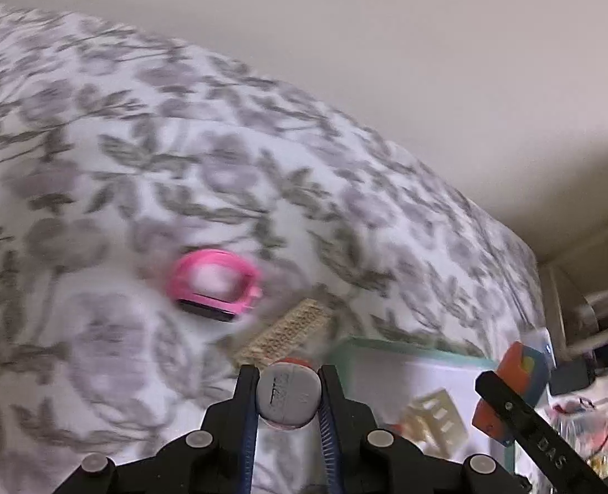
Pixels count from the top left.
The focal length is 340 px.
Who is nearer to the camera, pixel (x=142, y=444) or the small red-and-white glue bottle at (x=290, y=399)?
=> The small red-and-white glue bottle at (x=290, y=399)
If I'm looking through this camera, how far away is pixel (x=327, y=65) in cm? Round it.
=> 40 cm
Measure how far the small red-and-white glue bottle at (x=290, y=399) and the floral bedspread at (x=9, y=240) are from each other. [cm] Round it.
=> 23 cm
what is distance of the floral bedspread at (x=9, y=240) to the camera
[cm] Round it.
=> 18 cm
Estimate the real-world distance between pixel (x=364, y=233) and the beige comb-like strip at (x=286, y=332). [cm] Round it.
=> 15 cm
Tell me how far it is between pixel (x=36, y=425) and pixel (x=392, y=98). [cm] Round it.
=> 50 cm
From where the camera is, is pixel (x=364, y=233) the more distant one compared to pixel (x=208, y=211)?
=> Yes
